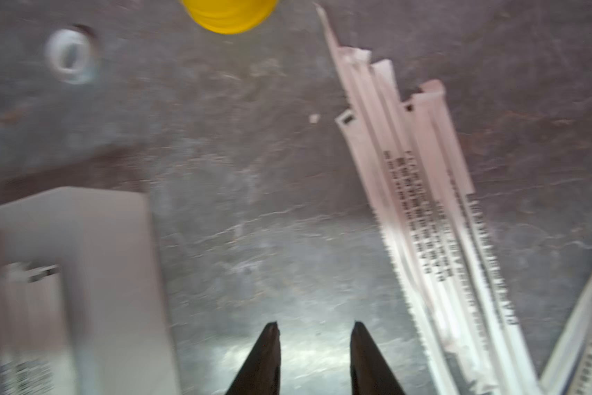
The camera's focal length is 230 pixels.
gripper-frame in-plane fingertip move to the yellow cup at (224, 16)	left by 7 cm, then up by 13 cm
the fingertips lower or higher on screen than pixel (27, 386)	higher
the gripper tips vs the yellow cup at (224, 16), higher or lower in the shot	lower
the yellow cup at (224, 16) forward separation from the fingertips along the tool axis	17 cm
